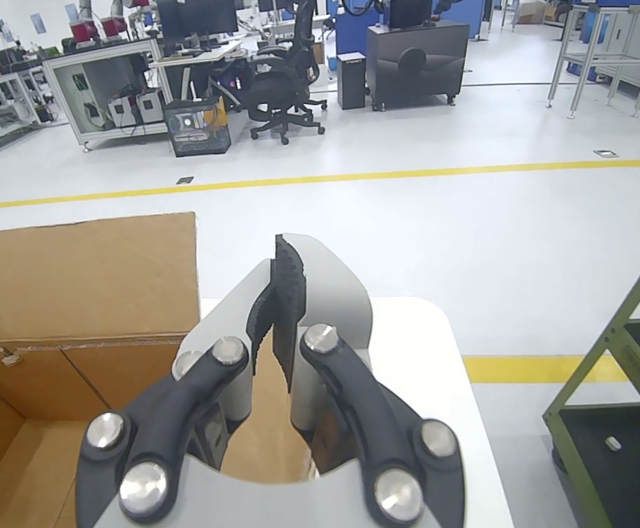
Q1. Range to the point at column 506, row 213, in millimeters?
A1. Roughly 1812 mm.

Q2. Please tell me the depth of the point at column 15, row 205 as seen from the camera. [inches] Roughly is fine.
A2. Roughly 92 in.

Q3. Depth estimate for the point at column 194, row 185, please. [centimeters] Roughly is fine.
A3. Roughly 233 cm.

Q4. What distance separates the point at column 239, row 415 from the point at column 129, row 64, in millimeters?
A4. Roughly 4078 mm.

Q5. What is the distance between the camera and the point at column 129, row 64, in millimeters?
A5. Roughly 3079 mm.

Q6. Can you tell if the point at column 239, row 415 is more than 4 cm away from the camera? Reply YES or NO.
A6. YES.

